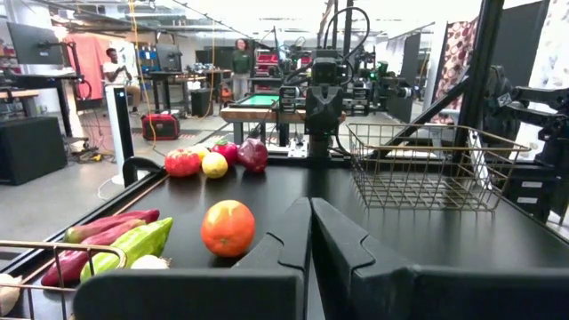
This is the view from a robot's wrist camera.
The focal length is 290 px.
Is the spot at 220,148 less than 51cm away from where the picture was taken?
no
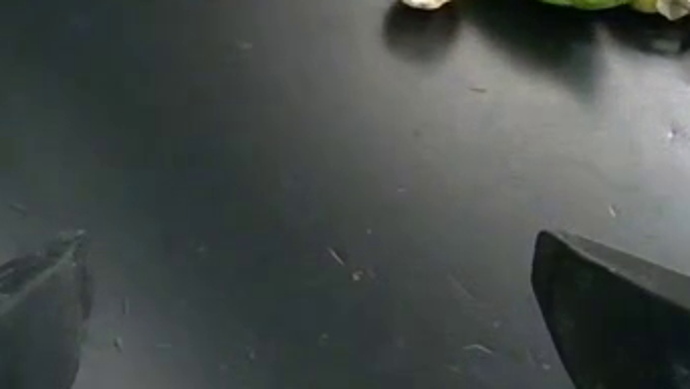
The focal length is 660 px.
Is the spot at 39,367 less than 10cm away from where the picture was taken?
yes
